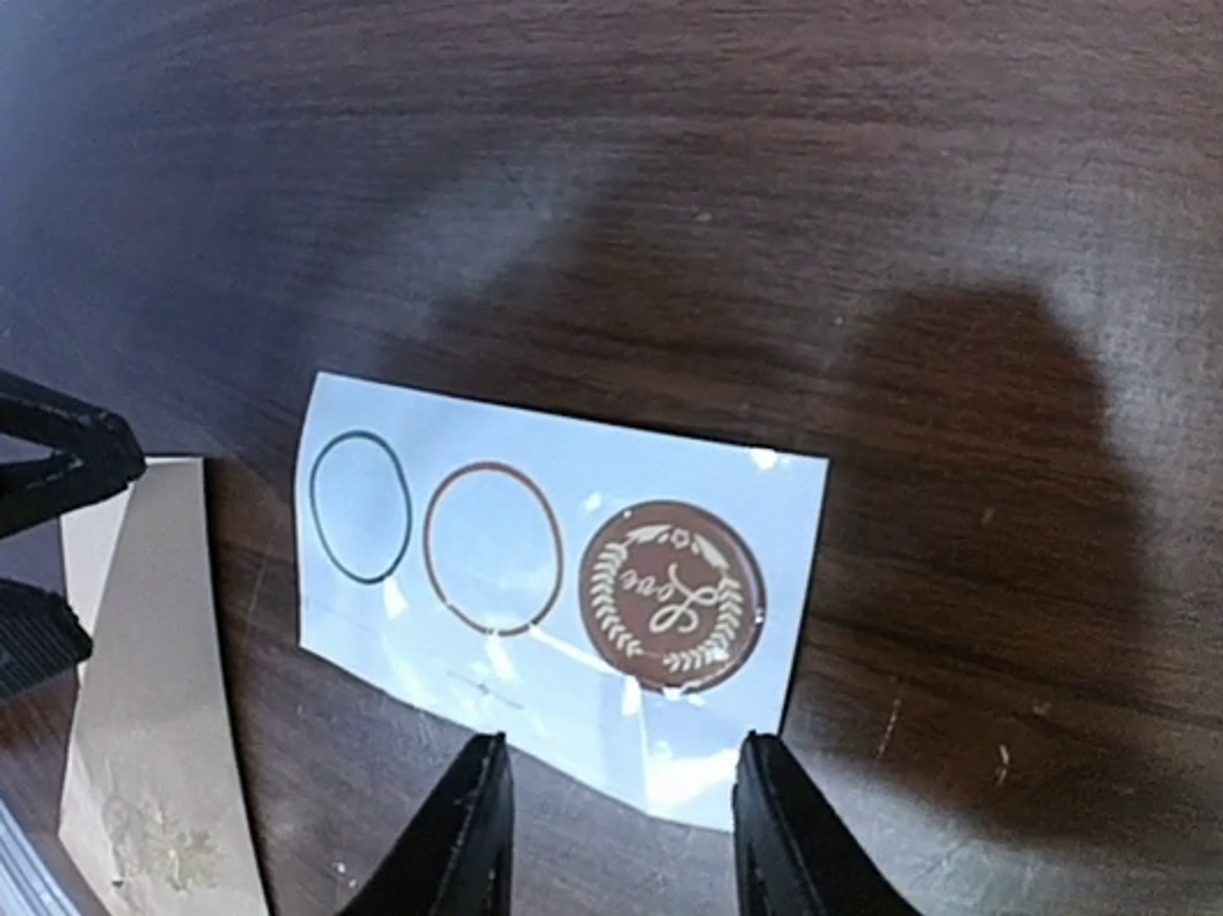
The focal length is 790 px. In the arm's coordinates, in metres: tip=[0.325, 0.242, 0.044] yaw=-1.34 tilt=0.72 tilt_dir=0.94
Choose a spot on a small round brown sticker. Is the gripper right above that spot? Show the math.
Small round brown sticker: at (669, 574)
Spot straight below the gripper: (718, 706)
Offset right in the picture: about -0.008 m
Offset up in the picture: about 0.022 m
Picture right, in the arm's axes = (cos(yaw), sin(yaw)) = (cos(-1.34), sin(-1.34)) = (0.229, -0.973)
Picture up, in the arm's axes = (-sin(yaw), cos(yaw)) = (0.973, 0.229)
Move = offset right * picture right + offset up * picture up = -0.008 * (0.229, -0.973) + 0.022 * (0.973, 0.229) = (0.020, 0.013) m
Target = tip + move = (0.325, 0.242) + (0.020, 0.013) = (0.345, 0.255) m
Distance to move = sqrt(0.020^2 + 0.013^2) = 0.024 m
Lined up (within 0.02 m)? 0.024 >= 0.02, so no
